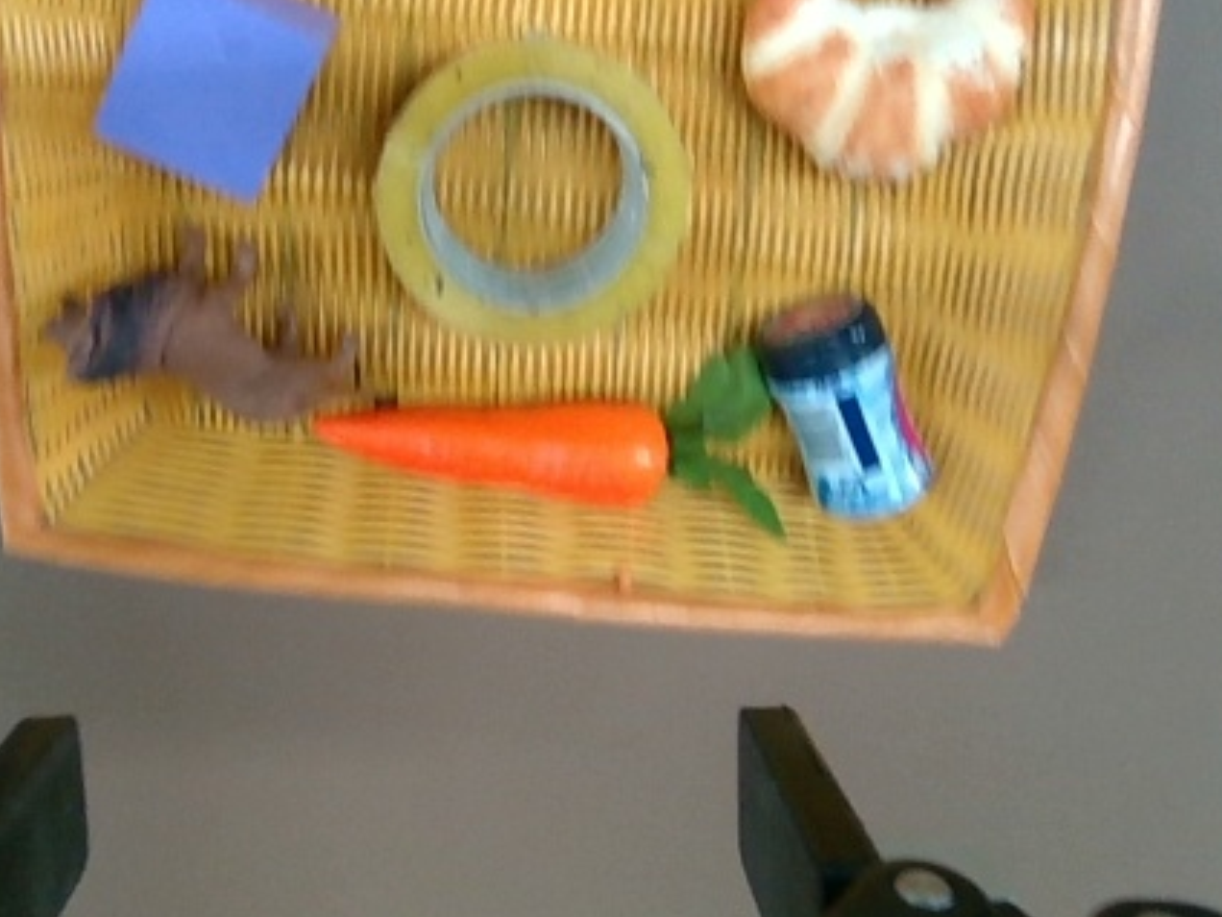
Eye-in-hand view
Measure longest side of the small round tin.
0.088 m
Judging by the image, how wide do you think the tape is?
0.112 m
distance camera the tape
0.407 m
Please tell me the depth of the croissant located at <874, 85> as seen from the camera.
0.386 m
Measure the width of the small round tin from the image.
0.041 m
